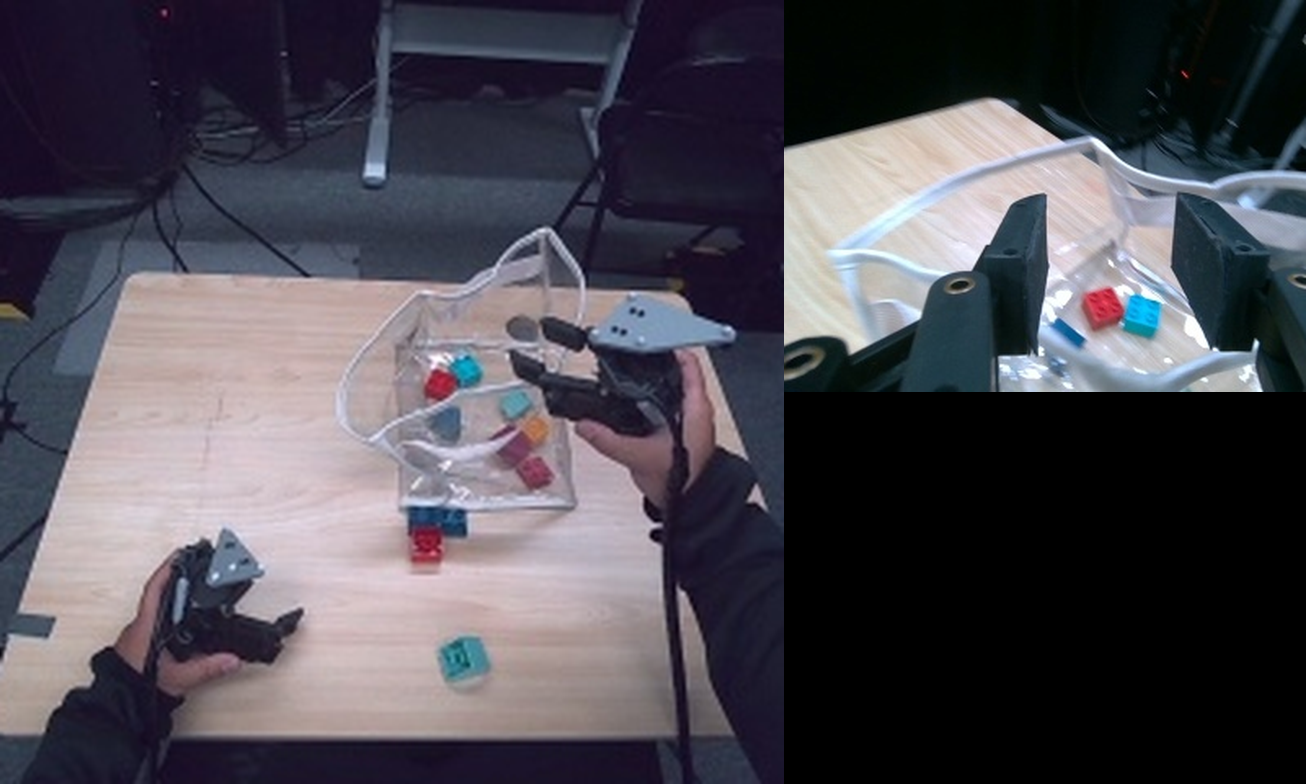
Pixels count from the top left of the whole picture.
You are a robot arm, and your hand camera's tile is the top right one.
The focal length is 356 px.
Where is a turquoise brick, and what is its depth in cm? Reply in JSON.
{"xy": [1143, 315], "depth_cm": 33.4}
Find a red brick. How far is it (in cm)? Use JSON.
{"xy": [1104, 309], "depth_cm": 33.3}
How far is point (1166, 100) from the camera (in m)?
1.983
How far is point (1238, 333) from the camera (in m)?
0.075
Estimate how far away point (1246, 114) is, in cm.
194.5
